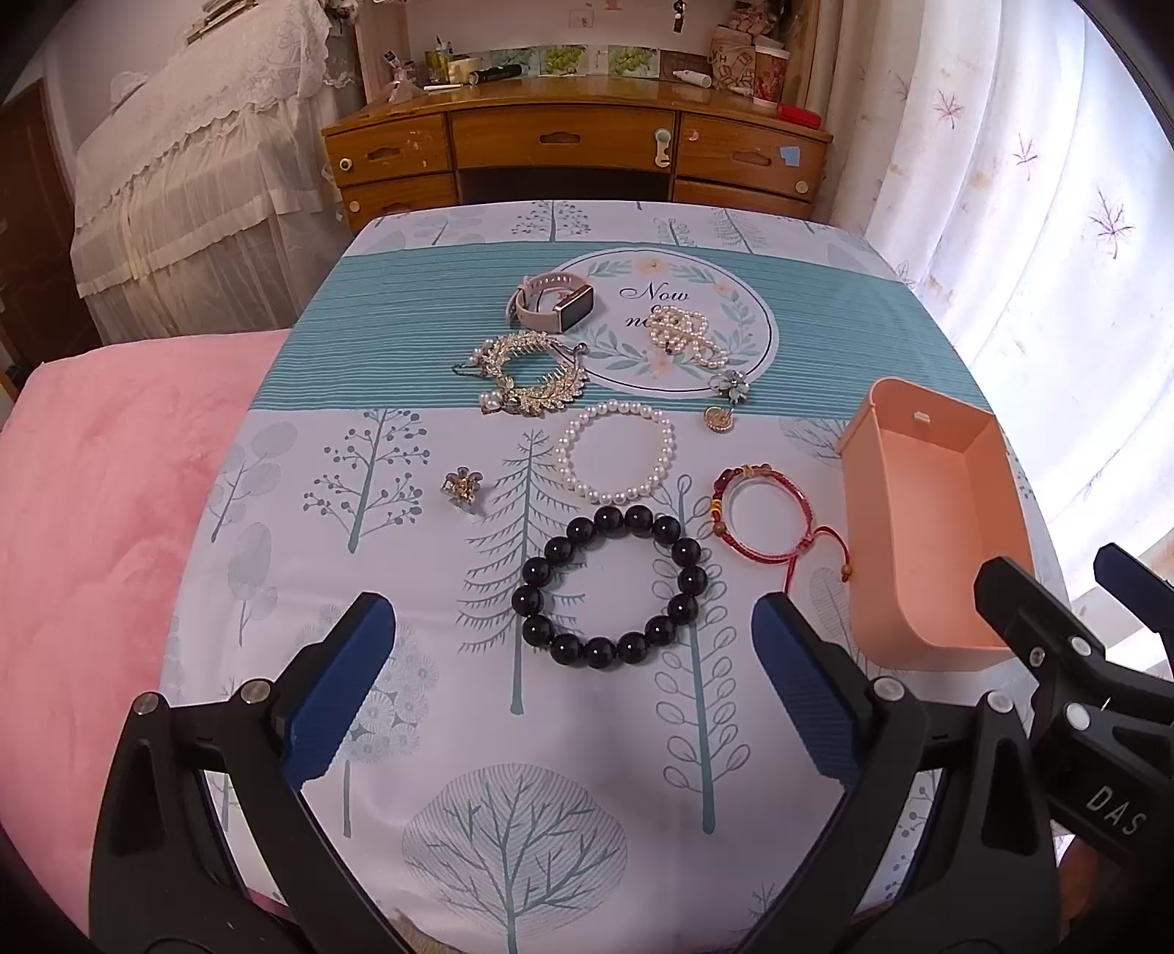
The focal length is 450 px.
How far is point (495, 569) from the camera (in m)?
0.23
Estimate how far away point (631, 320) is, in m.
0.34
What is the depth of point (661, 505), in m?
0.25
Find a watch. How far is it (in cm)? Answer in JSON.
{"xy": [577, 303], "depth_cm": 32.7}
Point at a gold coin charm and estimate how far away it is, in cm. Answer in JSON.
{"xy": [719, 419], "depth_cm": 27.9}
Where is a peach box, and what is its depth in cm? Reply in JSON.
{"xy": [931, 494], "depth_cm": 24.2}
